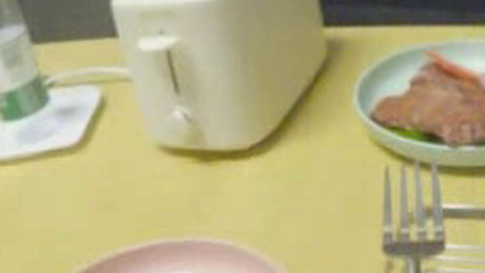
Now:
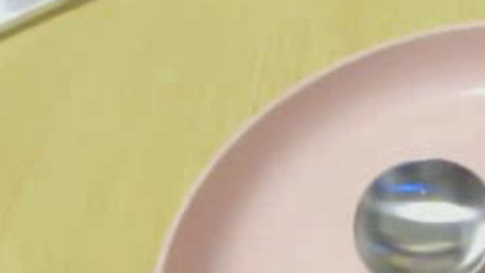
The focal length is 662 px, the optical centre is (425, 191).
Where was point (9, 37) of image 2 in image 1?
[8, 165]
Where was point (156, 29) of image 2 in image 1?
[86, 191]
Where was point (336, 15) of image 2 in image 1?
[176, 208]
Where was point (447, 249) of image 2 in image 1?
out of view
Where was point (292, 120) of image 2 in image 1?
out of view
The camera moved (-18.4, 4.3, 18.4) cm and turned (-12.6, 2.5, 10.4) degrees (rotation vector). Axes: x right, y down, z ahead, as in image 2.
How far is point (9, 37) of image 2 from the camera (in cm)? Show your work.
In image 1: (8, 165)
Lens distortion: too large to triangulate
Estimated depth ≈ 36.5 cm
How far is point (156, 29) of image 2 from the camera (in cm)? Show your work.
In image 1: (86, 191)
Lens distortion: too large to triangulate
Estimated depth ≈ 33.2 cm
